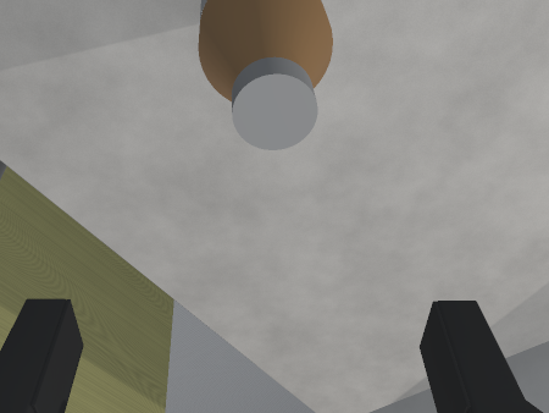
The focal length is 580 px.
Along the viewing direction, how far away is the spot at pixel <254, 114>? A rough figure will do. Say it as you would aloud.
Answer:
Eight inches.
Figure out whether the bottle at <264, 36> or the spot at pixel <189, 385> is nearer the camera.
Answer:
The bottle at <264, 36>.
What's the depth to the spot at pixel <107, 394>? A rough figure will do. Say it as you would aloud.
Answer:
Thirty-one inches.
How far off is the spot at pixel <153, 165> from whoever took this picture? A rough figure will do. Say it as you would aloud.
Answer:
Seventeen inches.
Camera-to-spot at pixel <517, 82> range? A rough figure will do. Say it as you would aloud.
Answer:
Sixteen inches.
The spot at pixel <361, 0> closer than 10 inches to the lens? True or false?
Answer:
False.
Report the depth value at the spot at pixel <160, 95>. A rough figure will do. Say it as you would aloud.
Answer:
Fifteen inches.
